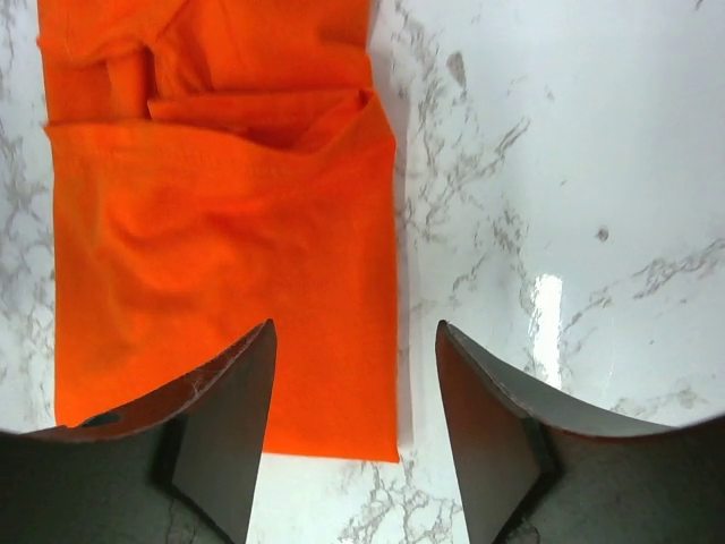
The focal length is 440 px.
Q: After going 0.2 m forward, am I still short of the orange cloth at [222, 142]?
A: no
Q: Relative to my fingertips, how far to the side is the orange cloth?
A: 0.057 m to the left
